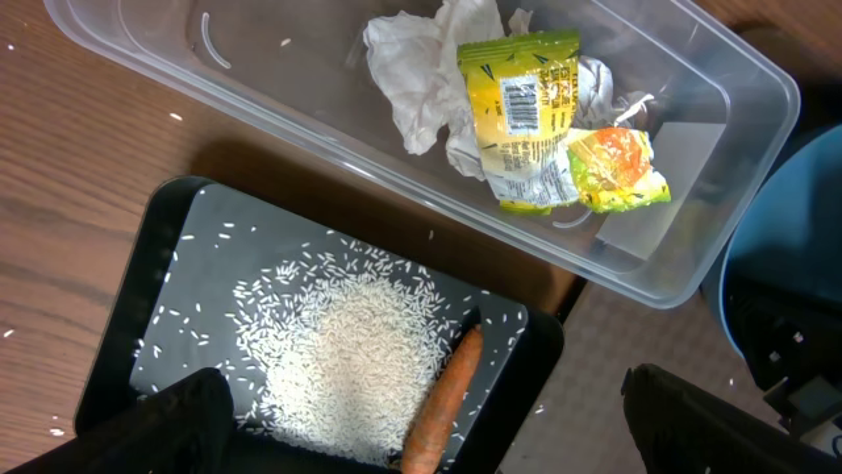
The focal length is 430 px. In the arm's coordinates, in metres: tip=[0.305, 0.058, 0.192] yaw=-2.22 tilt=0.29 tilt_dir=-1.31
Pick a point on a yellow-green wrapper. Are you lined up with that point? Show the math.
Yellow-green wrapper: at (520, 111)
Going straight down, the gripper lands at: (368, 220)
Error right in the picture ≈ 0.074 m
Error up in the picture ≈ 0.068 m
Picture right, in the arm's axes = (cos(yaw), sin(yaw)) = (cos(-2.22), sin(-2.22)) = (-0.605, -0.797)
Picture up, in the arm's axes = (-sin(yaw), cos(yaw)) = (0.797, -0.605)
Move = error right · picture right + error up · picture up = 0.074 · (-0.605, -0.797) + 0.068 · (0.797, -0.605) = (0.009, -0.100) m
Target = tip + move = (0.305, 0.058) + (0.009, -0.100) = (0.314, -0.042) m
Distance to move = √(0.009² + (-0.100)²) = 0.100 m
Lined up (within 0.02 m)? 0.100 ≥ 0.02, so no
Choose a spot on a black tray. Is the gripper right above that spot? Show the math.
Black tray: at (159, 250)
Going straight down, the gripper lands at: (368, 220)
Error right in the picture ≈ -0.130 m
Error up in the picture ≈ -0.014 m
Picture right, in the arm's axes = (cos(yaw), sin(yaw)) = (cos(-2.22), sin(-2.22)) = (-0.605, -0.797)
Picture up, in the arm's axes = (-sin(yaw), cos(yaw)) = (0.797, -0.605)
Move = error right · picture right + error up · picture up = -0.130 · (-0.605, -0.797) + (-0.014) · (0.797, -0.605) = (0.067, 0.112) m
Target = tip + move = (0.305, 0.058) + (0.067, 0.112) = (0.372, 0.170) m
Distance to move = √(0.067² + 0.112²) = 0.131 m
Lined up (within 0.02 m)? 0.131 ≥ 0.02, so no
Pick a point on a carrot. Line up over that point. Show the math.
Carrot: at (441, 408)
Going straight down, the gripper lands at: (368, 220)
Error right in the picture ≈ 0.048 m
Error up in the picture ≈ -0.137 m
Picture right, in the arm's axes = (cos(yaw), sin(yaw)) = (cos(-2.22), sin(-2.22)) = (-0.605, -0.797)
Picture up, in the arm's axes = (-sin(yaw), cos(yaw)) = (0.797, -0.605)
Move = error right · picture right + error up · picture up = 0.048 · (-0.605, -0.797) + (-0.137) · (0.797, -0.605) = (-0.138, 0.045) m
Target = tip + move = (0.305, 0.058) + (-0.138, 0.045) = (0.167, 0.103) m
Distance to move = √((-0.138)² + 0.045²) = 0.145 m
Lined up to begin with (within 0.02 m)? 0.145 ≥ 0.02, so no
